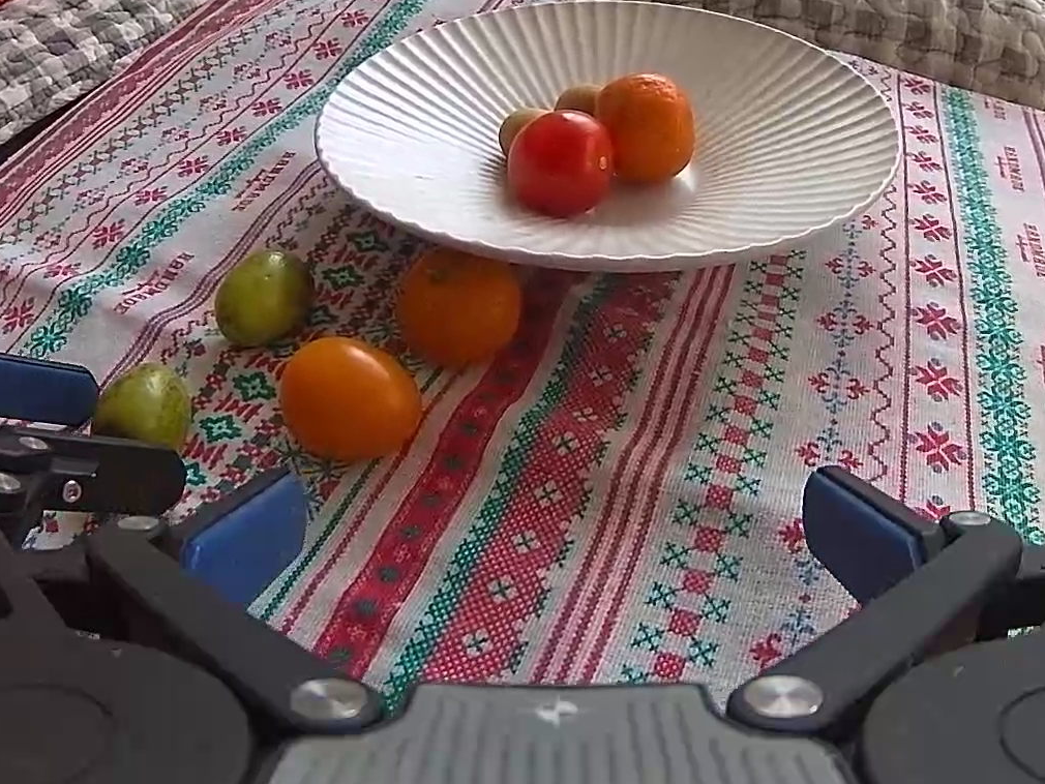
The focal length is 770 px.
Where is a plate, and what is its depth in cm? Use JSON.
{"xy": [798, 141], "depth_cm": 28.1}
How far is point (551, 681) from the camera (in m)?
0.15
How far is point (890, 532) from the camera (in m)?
0.10
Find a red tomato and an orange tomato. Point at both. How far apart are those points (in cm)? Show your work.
Red tomato: pixel (562, 154), depth ≈ 25.7 cm
Orange tomato: pixel (350, 402), depth ≈ 18.8 cm
Gap across the image ≈ 9.2 cm
Depth gap = 25.7 − 18.8 = 6.9 cm
Distance = √(gap across the image² + depth gap²) = √(9.2² + 6.9²) = 11.5 cm
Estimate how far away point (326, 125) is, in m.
0.26
